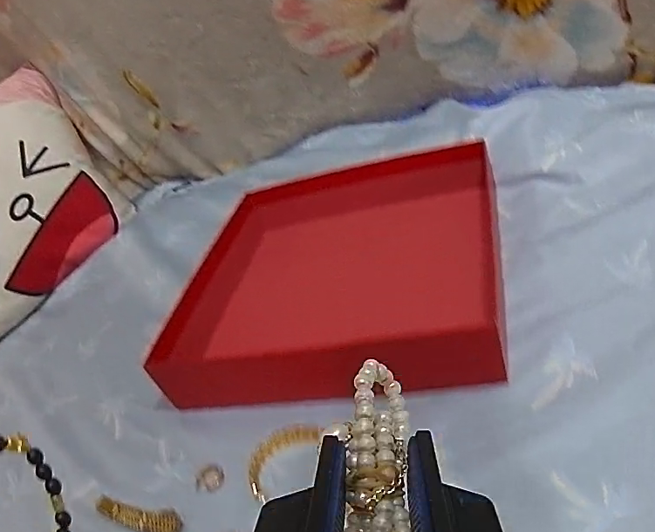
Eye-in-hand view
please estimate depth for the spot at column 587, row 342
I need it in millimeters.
Approximately 299 millimeters
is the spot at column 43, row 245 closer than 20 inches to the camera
No
